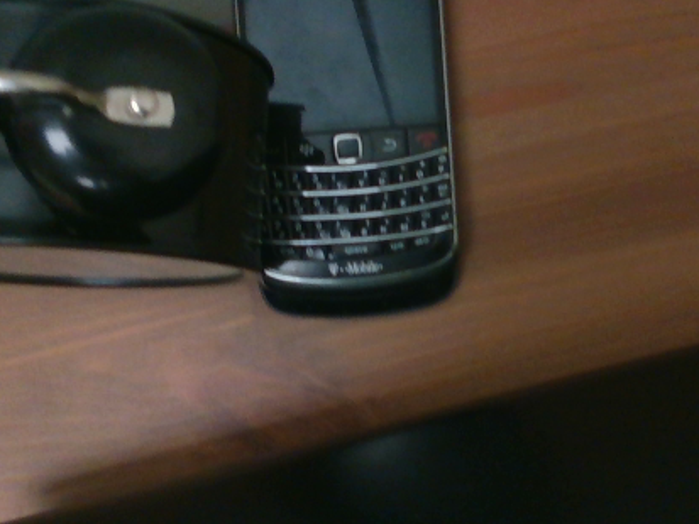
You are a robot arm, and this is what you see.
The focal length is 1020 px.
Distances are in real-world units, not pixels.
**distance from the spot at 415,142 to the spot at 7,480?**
0.154 metres

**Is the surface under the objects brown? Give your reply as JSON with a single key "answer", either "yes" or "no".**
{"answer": "yes"}

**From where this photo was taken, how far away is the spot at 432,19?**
0.289 metres

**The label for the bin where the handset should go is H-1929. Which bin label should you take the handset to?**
The handset should go to the bin labelled H-1929.

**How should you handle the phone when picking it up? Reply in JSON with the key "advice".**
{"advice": "Grip it gently by its side edges, and avoid pressing on the screen or the keys."}

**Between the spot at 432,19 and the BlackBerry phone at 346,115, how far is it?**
0.037 metres

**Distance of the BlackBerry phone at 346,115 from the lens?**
0.289 metres

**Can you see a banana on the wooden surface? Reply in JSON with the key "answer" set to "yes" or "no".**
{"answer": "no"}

